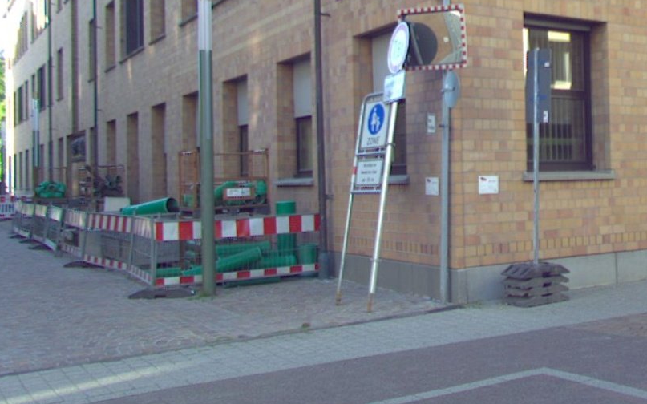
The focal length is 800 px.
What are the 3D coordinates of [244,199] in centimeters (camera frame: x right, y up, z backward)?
(-118, 5, -1289)

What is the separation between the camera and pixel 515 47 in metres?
9.70

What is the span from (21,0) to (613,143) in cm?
4583

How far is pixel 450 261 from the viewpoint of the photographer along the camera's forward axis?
9.49m

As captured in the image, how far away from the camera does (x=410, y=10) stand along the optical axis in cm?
928

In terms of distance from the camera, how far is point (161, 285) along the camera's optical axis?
37.8ft

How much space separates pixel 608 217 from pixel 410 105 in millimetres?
3092

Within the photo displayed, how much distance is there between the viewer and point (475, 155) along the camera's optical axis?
31.1 feet

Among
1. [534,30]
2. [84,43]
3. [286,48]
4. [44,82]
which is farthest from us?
[44,82]

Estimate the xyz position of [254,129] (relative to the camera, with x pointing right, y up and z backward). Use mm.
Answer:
(-1237, 1327, -15396)

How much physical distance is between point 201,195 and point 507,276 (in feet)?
17.5

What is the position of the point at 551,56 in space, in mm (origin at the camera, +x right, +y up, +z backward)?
(2693, 1678, -9143)

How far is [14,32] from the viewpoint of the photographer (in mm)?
52326

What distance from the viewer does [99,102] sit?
28745 millimetres

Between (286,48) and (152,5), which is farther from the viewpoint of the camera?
(152,5)

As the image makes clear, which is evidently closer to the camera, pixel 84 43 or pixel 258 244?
pixel 258 244

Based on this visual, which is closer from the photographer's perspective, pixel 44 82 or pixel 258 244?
pixel 258 244

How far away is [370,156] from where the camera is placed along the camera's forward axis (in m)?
11.8

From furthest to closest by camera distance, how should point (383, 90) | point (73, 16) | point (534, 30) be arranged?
1. point (73, 16)
2. point (383, 90)
3. point (534, 30)

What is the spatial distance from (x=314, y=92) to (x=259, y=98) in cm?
240

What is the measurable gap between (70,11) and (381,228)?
92.7 feet

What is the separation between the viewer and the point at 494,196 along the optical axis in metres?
9.60

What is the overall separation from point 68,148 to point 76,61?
3696 millimetres
